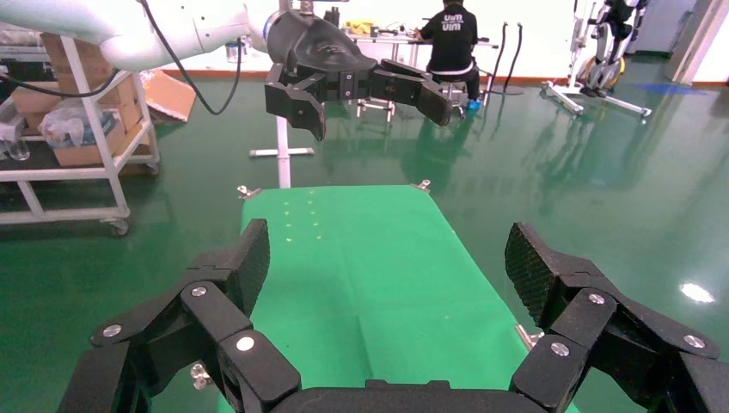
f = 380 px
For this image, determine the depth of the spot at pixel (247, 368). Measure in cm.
7.6 cm
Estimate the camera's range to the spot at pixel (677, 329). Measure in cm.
9.1 cm
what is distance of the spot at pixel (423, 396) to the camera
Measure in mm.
69 mm
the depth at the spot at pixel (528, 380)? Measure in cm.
7.5 cm
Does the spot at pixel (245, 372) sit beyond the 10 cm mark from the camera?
No
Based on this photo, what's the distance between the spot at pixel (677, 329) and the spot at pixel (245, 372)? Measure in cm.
10.2 cm
